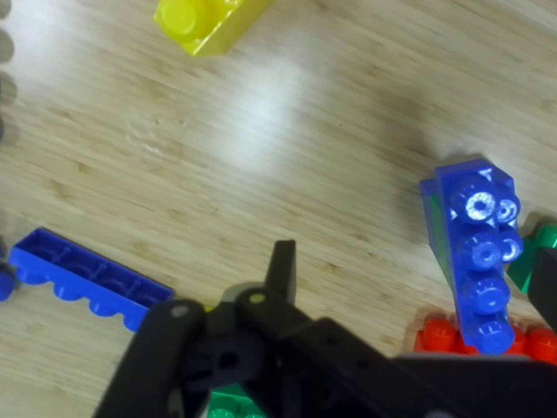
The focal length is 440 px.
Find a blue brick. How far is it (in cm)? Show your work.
Location: (49, 259)
Edges: (80, 298), (100, 256)
Apparent size = sqrt((100 - 80)^2 + (298 - 256)^2) = 47 px
Actual size: about 3.8 cm
Depth = focal length * actual size / apparent size = 440 * 3.8 / 47 = 35.6 cm
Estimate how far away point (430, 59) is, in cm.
32.5
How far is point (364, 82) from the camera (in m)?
0.331
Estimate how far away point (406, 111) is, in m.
0.338
